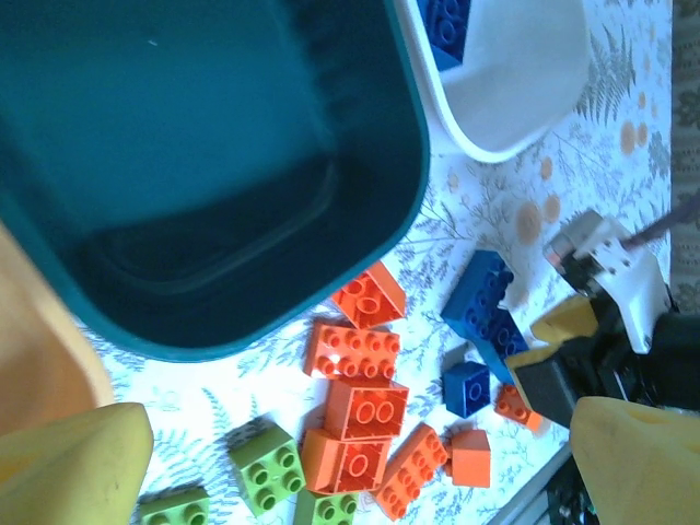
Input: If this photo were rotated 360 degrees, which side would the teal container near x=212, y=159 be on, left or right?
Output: left
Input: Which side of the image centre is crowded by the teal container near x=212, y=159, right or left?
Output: left
